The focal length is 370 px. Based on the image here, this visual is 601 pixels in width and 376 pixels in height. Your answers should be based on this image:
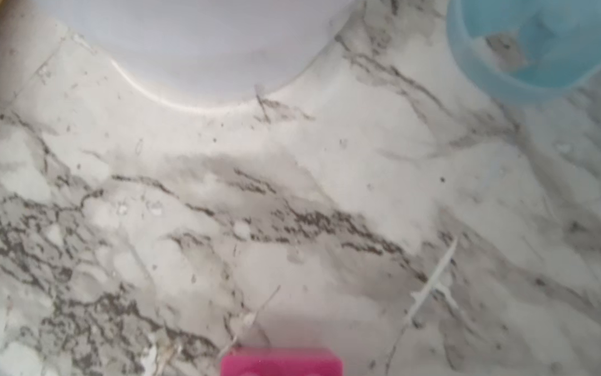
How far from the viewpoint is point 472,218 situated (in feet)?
0.420

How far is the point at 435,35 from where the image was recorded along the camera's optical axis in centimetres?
14.3

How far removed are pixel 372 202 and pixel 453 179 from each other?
2.9cm

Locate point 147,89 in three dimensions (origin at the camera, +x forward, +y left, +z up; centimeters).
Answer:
(12.7, 5.4, 3.2)

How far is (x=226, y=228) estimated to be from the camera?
120 mm

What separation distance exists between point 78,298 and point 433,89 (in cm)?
13.5

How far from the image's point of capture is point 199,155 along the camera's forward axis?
0.409 ft

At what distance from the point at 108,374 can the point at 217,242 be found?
0.160 feet

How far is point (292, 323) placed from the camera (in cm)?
11.5

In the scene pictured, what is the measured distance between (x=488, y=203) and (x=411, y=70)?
50 millimetres

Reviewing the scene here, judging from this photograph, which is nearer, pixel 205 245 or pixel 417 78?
pixel 205 245

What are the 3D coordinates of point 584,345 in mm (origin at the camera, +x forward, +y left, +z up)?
(122, -87, -46)

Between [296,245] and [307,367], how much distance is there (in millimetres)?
40

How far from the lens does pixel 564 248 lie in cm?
12.9

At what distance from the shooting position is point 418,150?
132 millimetres

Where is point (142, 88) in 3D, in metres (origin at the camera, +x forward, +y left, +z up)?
(0.128, 0.055, 0.032)

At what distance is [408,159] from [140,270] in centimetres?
9.4

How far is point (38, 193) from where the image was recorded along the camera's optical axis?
0.116m

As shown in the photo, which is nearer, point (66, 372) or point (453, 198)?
point (66, 372)

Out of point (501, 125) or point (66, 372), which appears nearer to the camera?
point (66, 372)

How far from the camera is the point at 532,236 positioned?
0.422 ft
